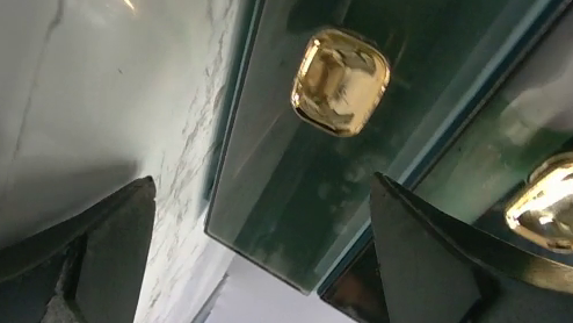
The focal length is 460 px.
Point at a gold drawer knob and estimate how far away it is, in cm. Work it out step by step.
Position in the image: (339, 81)
Opposite edges: (320, 127), (359, 39)
Size in the image = sqrt((359 - 320)**2 + (127 - 39)**2) = 96 px
True size ~ 3.3 cm
Depth = focal length * true size / size in the image = 460 * 3.3 / 96 = 15.8 cm
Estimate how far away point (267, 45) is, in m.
0.169
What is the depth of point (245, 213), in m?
0.248
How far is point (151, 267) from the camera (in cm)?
23.9
